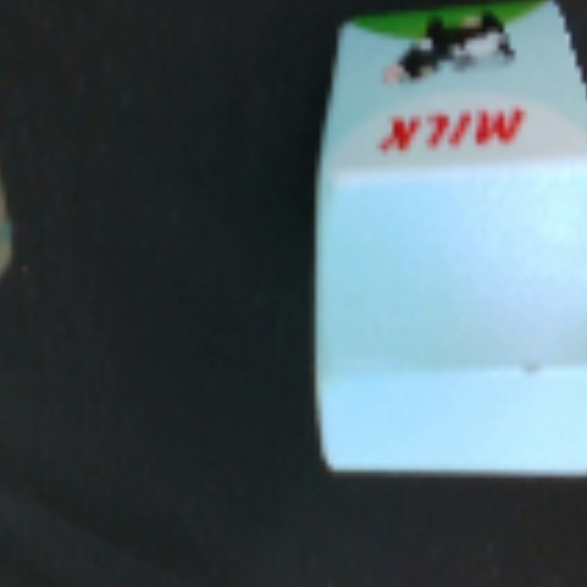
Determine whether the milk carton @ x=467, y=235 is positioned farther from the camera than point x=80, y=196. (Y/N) N
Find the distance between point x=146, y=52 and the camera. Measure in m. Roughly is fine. About 0.15 meters
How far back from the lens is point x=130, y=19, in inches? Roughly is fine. About 6 inches
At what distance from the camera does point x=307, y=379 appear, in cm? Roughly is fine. About 19 centimeters
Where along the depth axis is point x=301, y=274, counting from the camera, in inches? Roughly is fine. About 7 inches
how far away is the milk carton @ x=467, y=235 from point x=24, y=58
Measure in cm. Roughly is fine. About 10 centimeters
